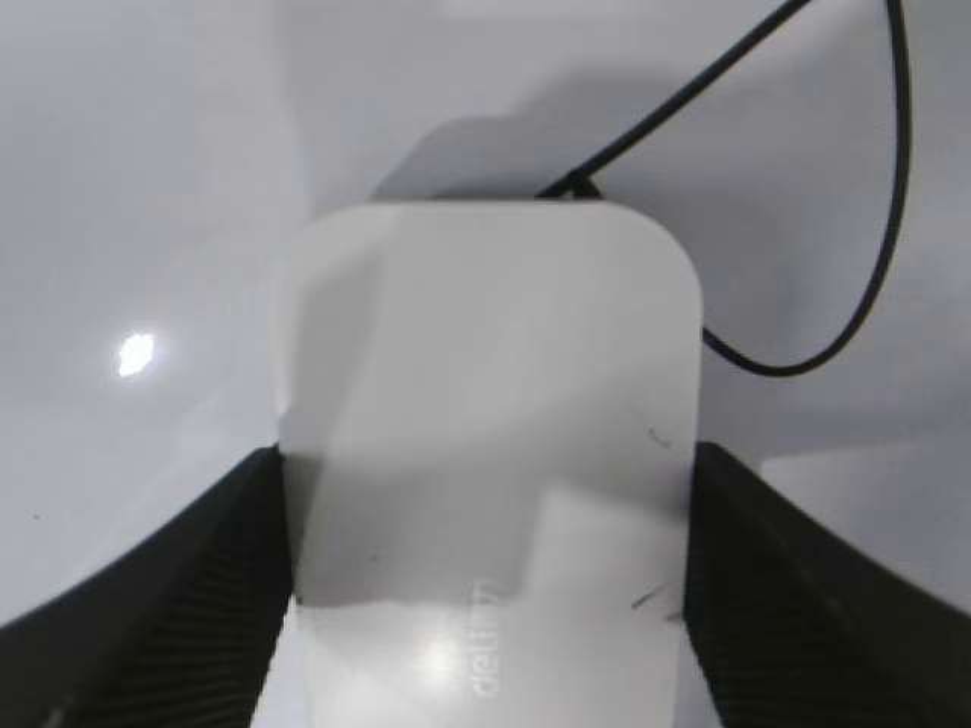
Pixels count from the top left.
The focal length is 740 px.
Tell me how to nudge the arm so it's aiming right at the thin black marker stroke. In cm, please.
7.0 cm right and 2.5 cm up
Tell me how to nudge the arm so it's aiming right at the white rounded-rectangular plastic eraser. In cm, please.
0.2 cm right and 1.4 cm up
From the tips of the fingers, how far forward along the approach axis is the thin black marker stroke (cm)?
2.3 cm
